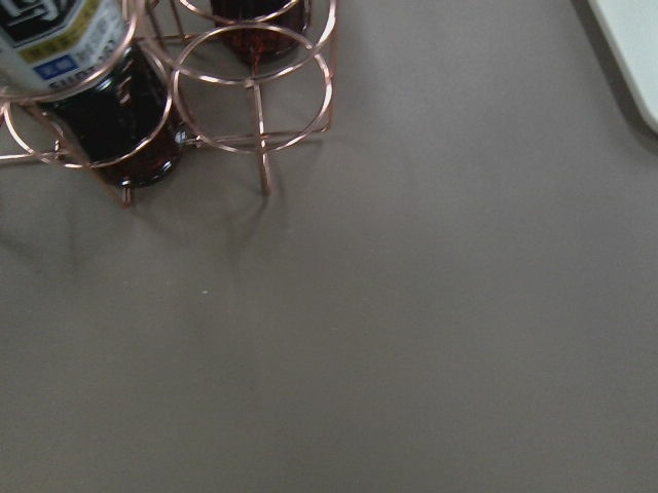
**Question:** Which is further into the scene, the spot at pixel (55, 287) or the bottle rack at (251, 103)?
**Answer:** It's the bottle rack at (251, 103).

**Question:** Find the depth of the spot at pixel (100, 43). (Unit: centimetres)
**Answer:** Somewhere near 19.3 cm.

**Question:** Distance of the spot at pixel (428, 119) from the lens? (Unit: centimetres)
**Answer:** Close to 33.4 cm.

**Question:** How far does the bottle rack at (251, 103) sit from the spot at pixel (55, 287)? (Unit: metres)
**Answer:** About 0.171 m apart.

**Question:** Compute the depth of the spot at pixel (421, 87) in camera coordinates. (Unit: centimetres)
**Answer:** Somewhere near 34.2 cm.

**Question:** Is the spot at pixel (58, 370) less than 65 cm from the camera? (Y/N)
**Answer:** Y

